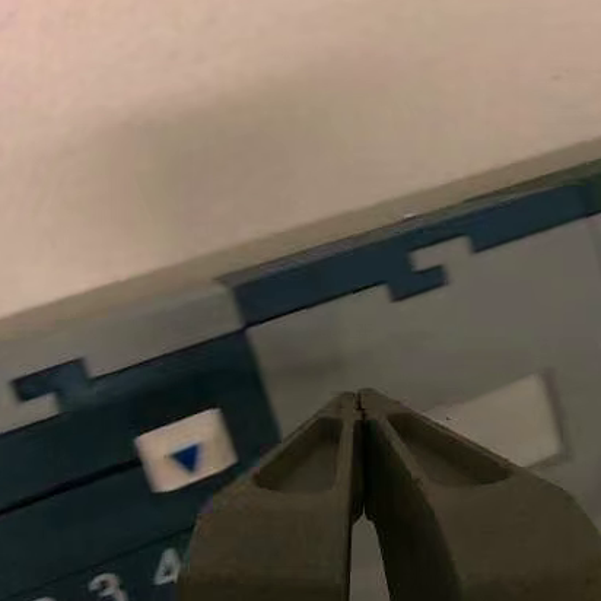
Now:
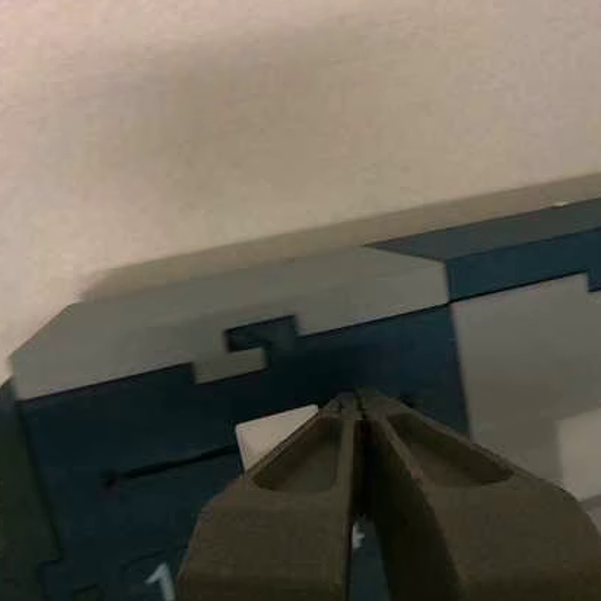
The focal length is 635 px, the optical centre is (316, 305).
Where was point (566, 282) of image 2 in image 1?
[366, 294]
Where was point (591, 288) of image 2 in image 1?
[394, 297]
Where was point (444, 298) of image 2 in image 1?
[237, 324]
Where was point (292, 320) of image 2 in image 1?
[80, 363]
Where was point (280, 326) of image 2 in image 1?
[69, 370]
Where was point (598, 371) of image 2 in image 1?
[416, 379]
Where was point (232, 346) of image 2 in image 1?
[22, 395]
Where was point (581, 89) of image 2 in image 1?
[425, 102]
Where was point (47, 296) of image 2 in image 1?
out of view
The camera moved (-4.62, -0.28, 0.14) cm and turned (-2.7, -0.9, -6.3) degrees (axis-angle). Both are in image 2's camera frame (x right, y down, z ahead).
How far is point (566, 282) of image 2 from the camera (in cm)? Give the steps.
Match in image 1: (366, 294)
Lens distortion: small
With the camera's turn undone = (366, 294) rotated by (2.7, 0.9, 6.3) degrees = (379, 270)
Disparity in x = 379 - 566 = -187 px
Pixels from centre = 379 - 316 = 63 px
Depth = (focal length * move right - pixels from centre * move ahead) / disparity = (635 * (-4.62) - 63 * 0.14) / (-187) = (-2933.7 - 8.82) / (-187) = -2942.52 / (-187) = 15.7 cm
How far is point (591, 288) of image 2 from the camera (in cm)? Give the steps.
Match in image 1: (394, 297)
Lens distortion: small
With the camera's turn undone = (394, 297) rotated by (2.7, 0.9, 6.3) degrees = (406, 276)
Disparity in x = 406 - 591 = -185 px
Pixels from centre = 406 - 316 = 90 px
Depth = (focal length * move right - pixels from centre * move ahead) / disparity = (635 * (-4.62) - 90 * 0.14) / (-185) = (-2933.7 - 12.6) / (-185) = -2946.3 / (-185) = 15.9 cm
